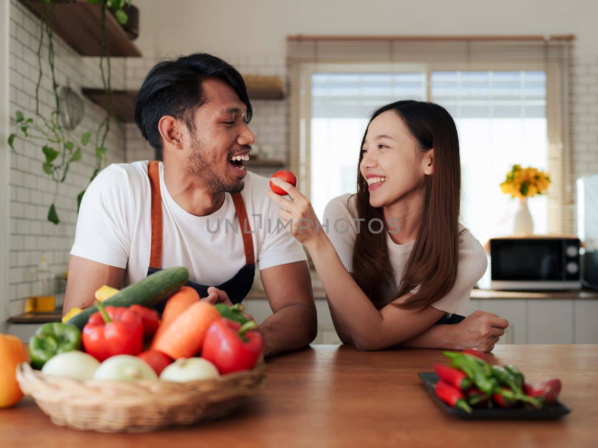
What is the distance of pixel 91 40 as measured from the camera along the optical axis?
3094 mm

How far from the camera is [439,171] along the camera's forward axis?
5.94ft

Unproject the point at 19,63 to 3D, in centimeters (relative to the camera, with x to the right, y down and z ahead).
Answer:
(-131, -75, 263)

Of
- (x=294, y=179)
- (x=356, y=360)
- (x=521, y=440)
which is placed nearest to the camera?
(x=521, y=440)

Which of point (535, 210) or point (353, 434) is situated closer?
point (353, 434)

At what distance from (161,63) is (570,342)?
9.64 feet

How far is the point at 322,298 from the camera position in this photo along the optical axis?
3.44 m

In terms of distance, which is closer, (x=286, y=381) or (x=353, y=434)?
(x=353, y=434)

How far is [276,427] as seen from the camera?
88 cm

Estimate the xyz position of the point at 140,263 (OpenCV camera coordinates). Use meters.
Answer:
(-0.51, 0.13, 1.81)

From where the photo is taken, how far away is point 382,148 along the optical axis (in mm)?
1840

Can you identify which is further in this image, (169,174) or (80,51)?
(80,51)

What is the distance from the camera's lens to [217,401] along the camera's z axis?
2.74 ft

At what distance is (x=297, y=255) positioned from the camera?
6.23 feet

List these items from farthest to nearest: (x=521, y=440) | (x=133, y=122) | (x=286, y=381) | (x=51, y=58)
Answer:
(x=133, y=122) > (x=51, y=58) > (x=286, y=381) > (x=521, y=440)

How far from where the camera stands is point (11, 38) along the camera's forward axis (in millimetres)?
2549

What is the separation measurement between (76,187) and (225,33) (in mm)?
1760

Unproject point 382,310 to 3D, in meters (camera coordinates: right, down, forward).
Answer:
(0.24, 0.25, 1.63)

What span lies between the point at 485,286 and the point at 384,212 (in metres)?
2.44

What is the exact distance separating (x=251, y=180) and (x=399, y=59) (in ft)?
8.93

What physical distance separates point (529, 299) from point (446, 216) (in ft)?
6.67

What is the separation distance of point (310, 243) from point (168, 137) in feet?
2.28

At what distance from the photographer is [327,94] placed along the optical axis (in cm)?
440
